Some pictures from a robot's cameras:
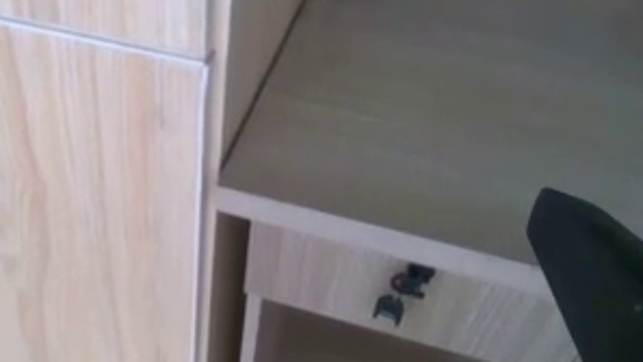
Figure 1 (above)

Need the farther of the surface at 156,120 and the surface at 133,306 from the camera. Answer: the surface at 133,306
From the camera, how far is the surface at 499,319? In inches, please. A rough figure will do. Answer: 23 inches
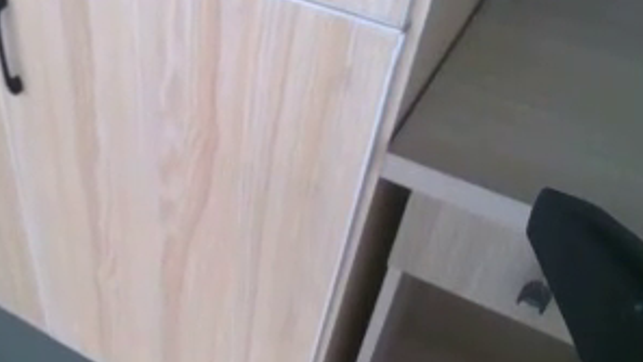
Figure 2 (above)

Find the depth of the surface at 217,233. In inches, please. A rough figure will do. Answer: 28 inches
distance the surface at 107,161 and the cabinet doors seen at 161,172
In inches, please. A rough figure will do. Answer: 3 inches
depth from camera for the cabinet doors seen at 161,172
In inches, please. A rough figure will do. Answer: 28 inches
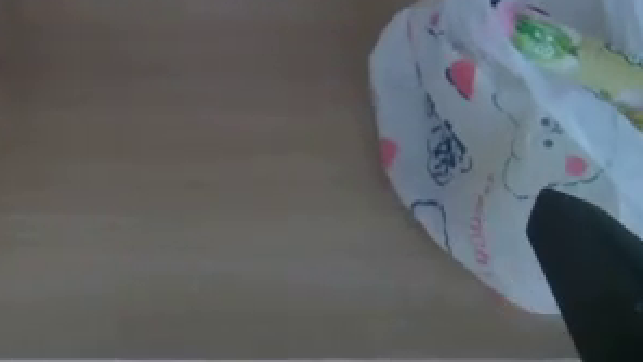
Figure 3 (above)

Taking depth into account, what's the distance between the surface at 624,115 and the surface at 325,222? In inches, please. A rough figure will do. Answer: 8 inches
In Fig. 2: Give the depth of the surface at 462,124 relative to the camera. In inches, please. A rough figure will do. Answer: 25 inches
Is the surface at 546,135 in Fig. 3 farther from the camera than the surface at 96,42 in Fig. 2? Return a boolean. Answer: false
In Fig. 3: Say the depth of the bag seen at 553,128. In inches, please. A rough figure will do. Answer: 16 inches
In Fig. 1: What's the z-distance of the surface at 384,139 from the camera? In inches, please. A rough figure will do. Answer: 24 inches
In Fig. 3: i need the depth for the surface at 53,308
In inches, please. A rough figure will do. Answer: 17 inches
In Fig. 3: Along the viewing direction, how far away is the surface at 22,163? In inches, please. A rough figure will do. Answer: 20 inches
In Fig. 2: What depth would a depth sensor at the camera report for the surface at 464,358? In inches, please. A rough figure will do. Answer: 42 inches
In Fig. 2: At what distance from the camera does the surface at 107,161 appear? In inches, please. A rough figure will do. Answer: 28 inches
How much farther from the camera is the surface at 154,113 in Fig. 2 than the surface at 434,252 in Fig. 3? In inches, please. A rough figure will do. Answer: 5 inches
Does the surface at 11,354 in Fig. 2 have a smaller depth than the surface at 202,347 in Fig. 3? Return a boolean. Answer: false
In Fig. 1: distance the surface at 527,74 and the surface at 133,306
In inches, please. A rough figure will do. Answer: 16 inches
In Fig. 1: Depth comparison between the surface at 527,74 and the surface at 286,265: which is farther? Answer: the surface at 527,74
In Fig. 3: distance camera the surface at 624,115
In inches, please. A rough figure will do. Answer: 16 inches
